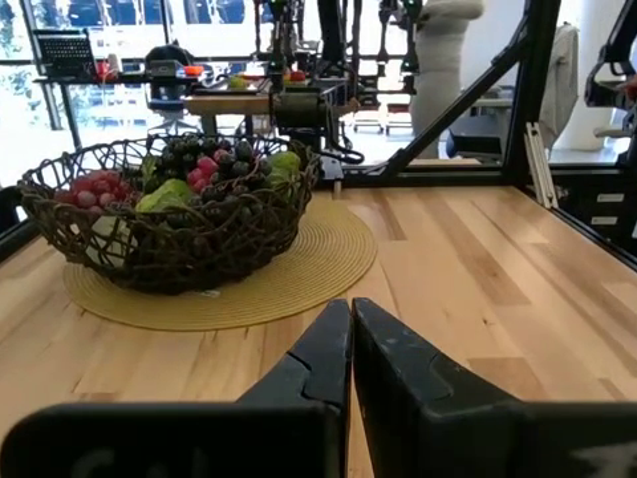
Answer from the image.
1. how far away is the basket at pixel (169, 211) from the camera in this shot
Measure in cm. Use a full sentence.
The depth of the basket at pixel (169, 211) is 36.1 cm.
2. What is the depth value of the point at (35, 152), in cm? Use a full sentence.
Seen from the camera, the point at (35, 152) lies at a depth of 402.2 cm.
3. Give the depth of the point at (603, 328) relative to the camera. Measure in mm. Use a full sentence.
In camera coordinates, the point at (603, 328) has a depth of 381 mm.
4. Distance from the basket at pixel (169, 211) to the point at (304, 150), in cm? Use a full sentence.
The distance of the point at (304, 150) from the basket at pixel (169, 211) is about 20.2 cm.
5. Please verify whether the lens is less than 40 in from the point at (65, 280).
yes
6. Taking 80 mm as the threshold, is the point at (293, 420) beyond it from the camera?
no
